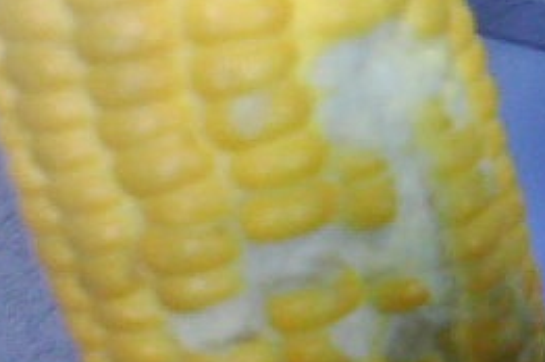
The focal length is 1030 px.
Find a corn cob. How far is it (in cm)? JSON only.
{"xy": [227, 53], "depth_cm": 8.2}
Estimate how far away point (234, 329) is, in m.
0.088
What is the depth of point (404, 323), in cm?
9.0
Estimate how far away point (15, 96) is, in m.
0.087
